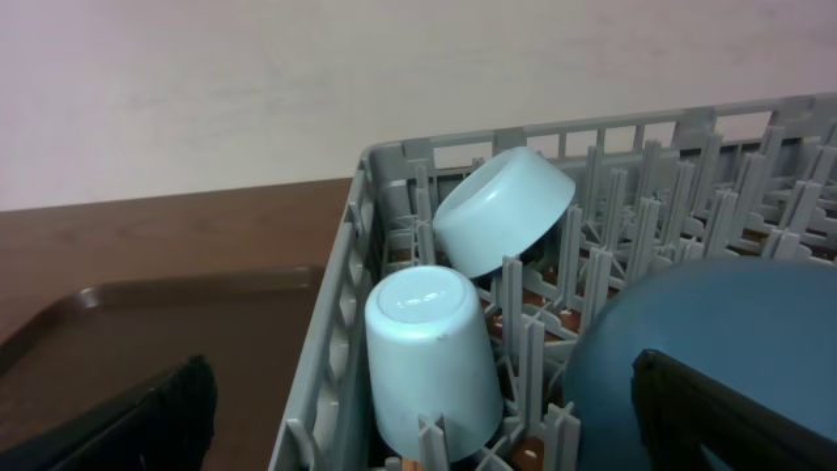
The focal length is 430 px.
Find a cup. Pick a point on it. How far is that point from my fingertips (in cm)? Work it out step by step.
Where the fingertips would meet: pixel (413, 389), depth ≈ 9.5 cm
Cup: pixel (432, 346), depth ≈ 19.3 cm
Ahead = object depth − fingertip depth = 19.3 − 9.5 = 9.8 cm
Right of the fingertips ≈ 0.8 cm
Down from the fingertips ≈ 1.6 cm
Total distance = √(ahead² + right² + down²) = √(9.8² + 0.8² + 1.6²) = 10.0 cm
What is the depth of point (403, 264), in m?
0.394
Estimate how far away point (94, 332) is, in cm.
38.0
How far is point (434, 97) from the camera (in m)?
0.561
